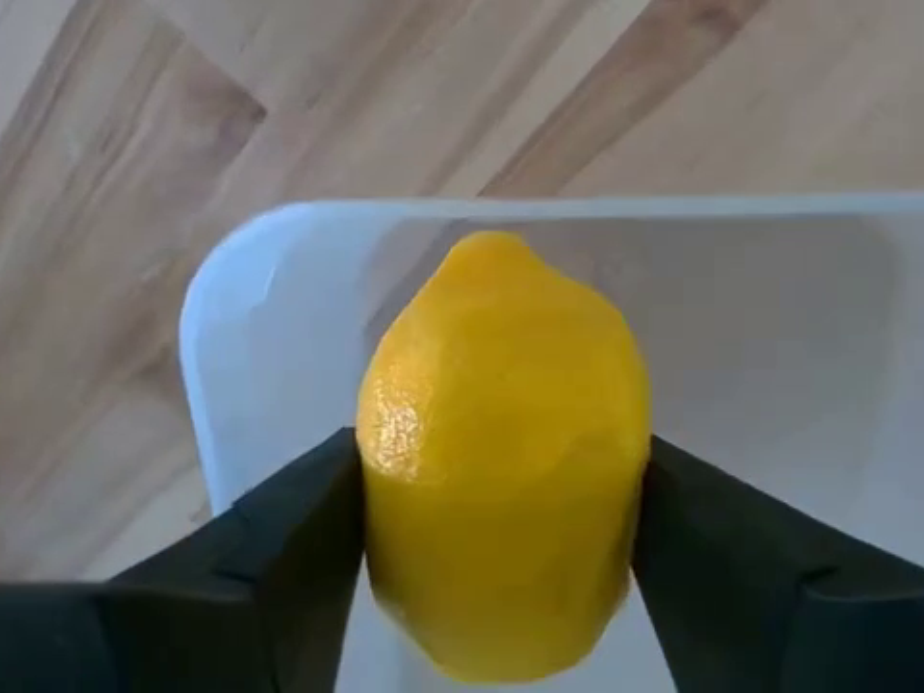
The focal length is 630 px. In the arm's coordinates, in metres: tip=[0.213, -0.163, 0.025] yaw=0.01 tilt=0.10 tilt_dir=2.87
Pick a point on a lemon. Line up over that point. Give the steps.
Lemon: pixel (499, 457)
Spot straight below the gripper: (498, 460)
Offset right in the image ≈ 0.000 m
Offset up in the image ≈ 0.014 m
Image right, in the arm's axes = (cos(yaw), sin(yaw)) = (cos(0.01), sin(0.01)) = (1.000, 0.010)
Image up, in the arm's axes = (-sin(yaw), cos(yaw)) = (-0.010, 1.000)
Move = offset right · image right + offset up · image up = 0.000 · (1.000, 0.010) + 0.014 · (-0.010, 1.000) = (0.000, 0.014) m
New position = tip + move = (0.213, -0.163) + (0.000, 0.014) = (0.213, -0.149) m
Length of the move = √(0.000² + 0.014²) = 0.014 m
Lined up before moving (within 0.02 m)? 0.014 < 0.02, so yes
